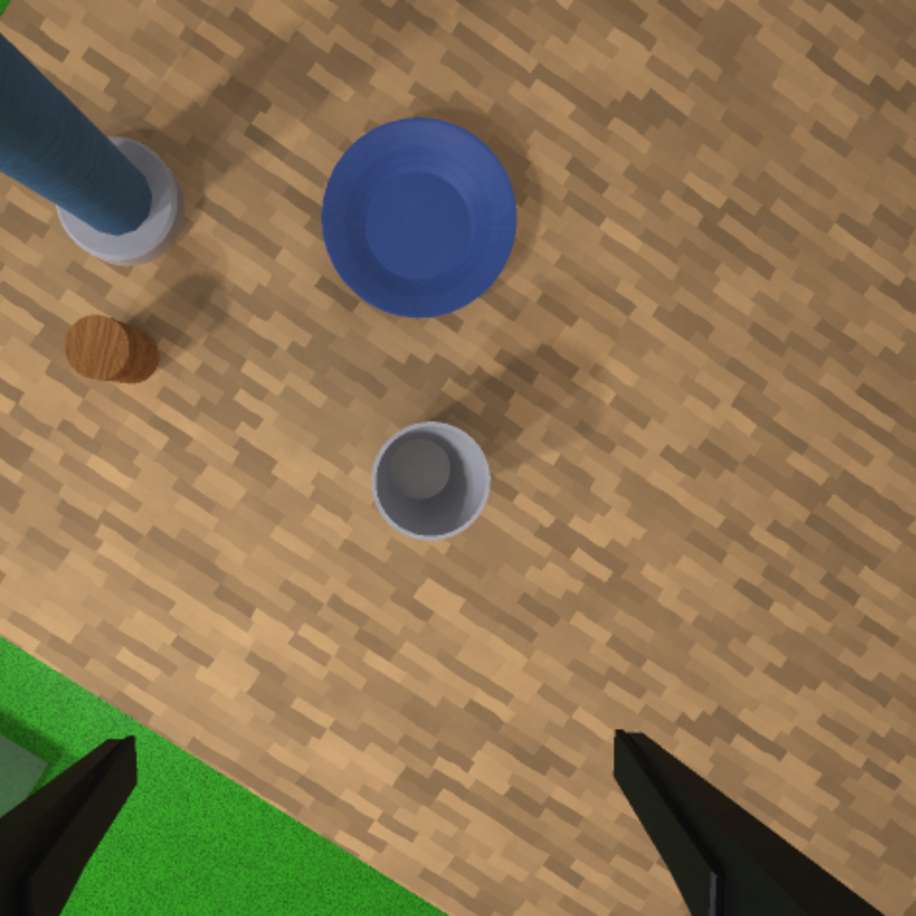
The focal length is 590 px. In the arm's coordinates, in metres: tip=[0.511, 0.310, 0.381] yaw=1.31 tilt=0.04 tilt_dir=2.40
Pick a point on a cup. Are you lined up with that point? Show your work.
Cup: at (430, 482)
Where the gripper would land: (373, 499)
Offset right in the image ≈ 0.045 m
Offset up in the image ≈ 0.014 m
Image right, in the arm's axes = (cos(yaw), sin(yaw)) = (cos(1.31), sin(1.31)) = (0.258, 0.966)
Image up, in the arm's axes = (-sin(yaw), cos(yaw)) = (-0.966, 0.258)
Move = offset right · image right + offset up · image up = 0.045 · (0.258, 0.966) + 0.014 · (-0.966, 0.258) = (-0.002, 0.047) m
Goal = tip + move = (0.511, 0.310) + (-0.002, 0.047) = (0.509, 0.357) m
Distance to move = √((-0.002)² + 0.047²) = 0.047 m
Lined up (within 0.02 m)? 0.047 ≥ 0.02, so no
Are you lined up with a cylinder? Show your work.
Cylinder: at (110, 351)
Where the gripper would land: (373, 499)
Offset right in the image ≈ -0.180 m
Offset up in the image ≈ 0.116 m
Image right, in the arm's axes = (cos(yaw), sin(yaw)) = (cos(1.31), sin(1.31)) = (0.258, 0.966)
Image up, in the arm's axes = (-sin(yaw), cos(yaw)) = (-0.966, 0.258)
Move = offset right · image right + offset up · image up = -0.180 · (0.258, 0.966) + 0.116 · (-0.966, 0.258) = (-0.158, -0.144) m
Goal = tip + move = (0.511, 0.310) + (-0.158, -0.144) = (0.353, 0.166) m
Distance to move = √((-0.158)² + (-0.144)²) = 0.214 m
Lined up (within 0.02 m)? 0.214 ≥ 0.02, so no
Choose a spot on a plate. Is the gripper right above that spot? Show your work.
Plate: at (418, 218)
Where the gripper would land: (373, 499)
Offset right in the image ≈ 0.039 m
Offset up in the image ≈ 0.219 m
Image right, in the arm's axes = (cos(yaw), sin(yaw)) = (cos(1.31), sin(1.31)) = (0.258, 0.966)
Image up, in the arm's axes = (-sin(yaw), cos(yaw)) = (-0.966, 0.258)
Move = offset right · image right + offset up · image up = 0.039 · (0.258, 0.966) + 0.219 · (-0.966, 0.258) = (-0.201, 0.094) m
Goal = tip + move = (0.511, 0.310) + (-0.201, 0.094) = (0.310, 0.404) m
Distance to move = √((-0.201)² + 0.094²) = 0.222 m
Lined up (within 0.02 m)? 0.222 ≥ 0.02, so no
